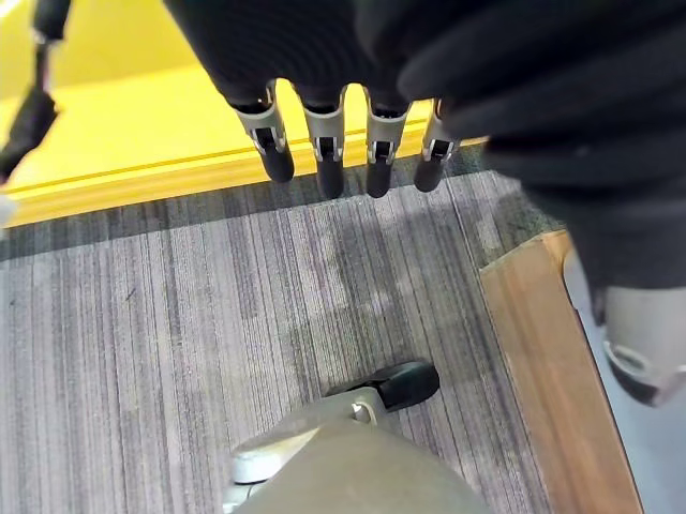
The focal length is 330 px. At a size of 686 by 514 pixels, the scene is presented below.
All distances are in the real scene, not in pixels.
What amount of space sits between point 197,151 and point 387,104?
1.166 ft

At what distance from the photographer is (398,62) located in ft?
0.247

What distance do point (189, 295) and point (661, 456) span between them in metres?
0.640

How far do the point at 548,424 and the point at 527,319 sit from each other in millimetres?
153

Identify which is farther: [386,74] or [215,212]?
[215,212]

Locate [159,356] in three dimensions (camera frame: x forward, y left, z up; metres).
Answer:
(0.550, 0.314, -0.130)

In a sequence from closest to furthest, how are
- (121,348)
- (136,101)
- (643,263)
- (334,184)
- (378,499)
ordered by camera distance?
(643,263), (378,499), (334,184), (136,101), (121,348)

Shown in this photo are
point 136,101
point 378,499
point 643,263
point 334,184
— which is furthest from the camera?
point 136,101

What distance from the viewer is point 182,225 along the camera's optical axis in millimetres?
607

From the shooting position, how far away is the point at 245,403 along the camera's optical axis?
53.4 centimetres

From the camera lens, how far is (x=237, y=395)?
53.7 centimetres

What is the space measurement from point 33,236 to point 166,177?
39.4 centimetres

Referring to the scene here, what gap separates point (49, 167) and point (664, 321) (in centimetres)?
55.5

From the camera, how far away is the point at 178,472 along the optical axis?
50.8cm

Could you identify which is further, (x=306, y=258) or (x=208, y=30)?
(x=306, y=258)

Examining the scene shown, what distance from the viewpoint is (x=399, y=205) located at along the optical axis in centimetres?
62.6

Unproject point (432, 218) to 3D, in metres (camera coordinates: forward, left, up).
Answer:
(0.621, -0.151, 0.107)

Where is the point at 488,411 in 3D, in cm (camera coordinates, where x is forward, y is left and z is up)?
(54.0, -22.0, -21.7)

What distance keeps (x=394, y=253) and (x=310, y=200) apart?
18.6 centimetres

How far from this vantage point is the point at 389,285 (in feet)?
1.930

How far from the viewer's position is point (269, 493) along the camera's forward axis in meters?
0.141

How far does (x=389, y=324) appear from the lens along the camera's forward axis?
1.873 ft

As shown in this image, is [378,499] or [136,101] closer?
[378,499]
